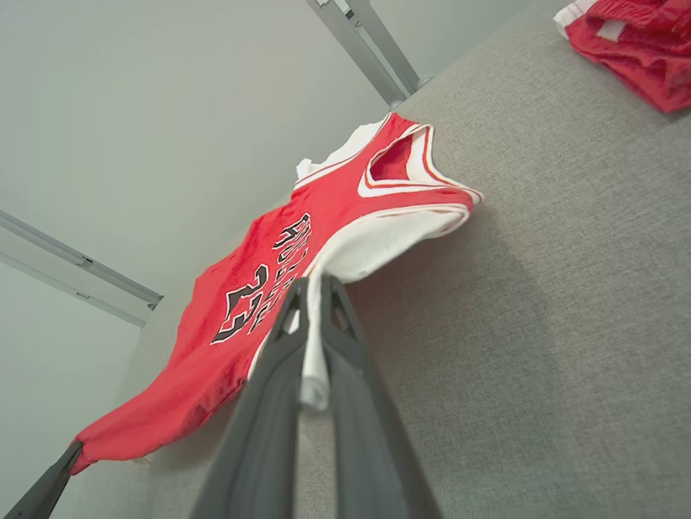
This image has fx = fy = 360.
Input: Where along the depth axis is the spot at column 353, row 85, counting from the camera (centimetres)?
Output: Maybe 72.3 centimetres.
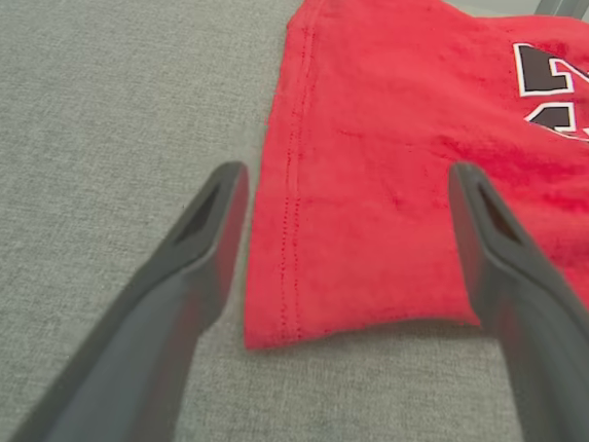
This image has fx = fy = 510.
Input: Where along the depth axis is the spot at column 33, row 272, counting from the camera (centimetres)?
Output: Maybe 19.0 centimetres.
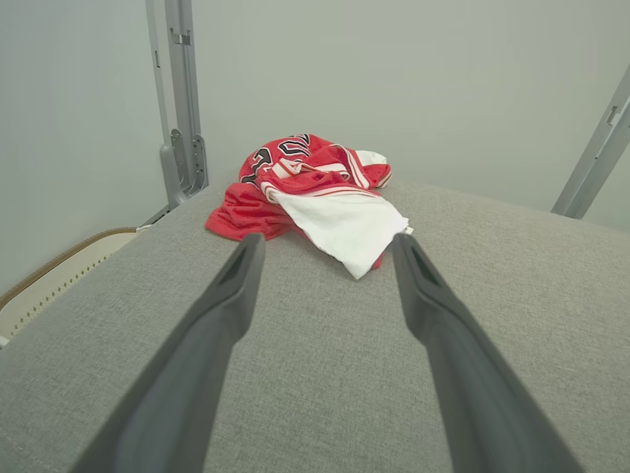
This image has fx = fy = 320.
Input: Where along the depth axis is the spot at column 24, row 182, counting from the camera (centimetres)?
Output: Maybe 48.4 centimetres.
